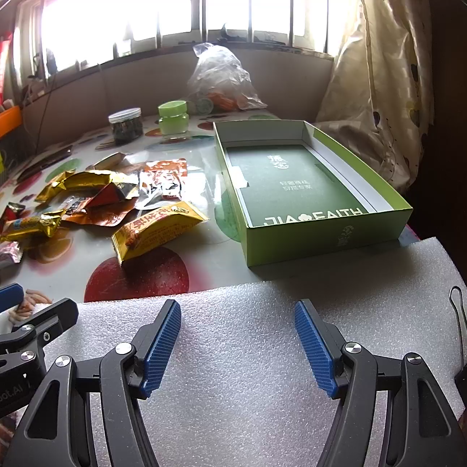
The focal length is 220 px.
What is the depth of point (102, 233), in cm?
18.2
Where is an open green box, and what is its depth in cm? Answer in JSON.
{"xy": [309, 191], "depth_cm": 21.6}
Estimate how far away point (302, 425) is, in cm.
7.8
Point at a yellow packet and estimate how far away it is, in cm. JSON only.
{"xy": [157, 231], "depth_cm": 16.0}
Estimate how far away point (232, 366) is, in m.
0.10
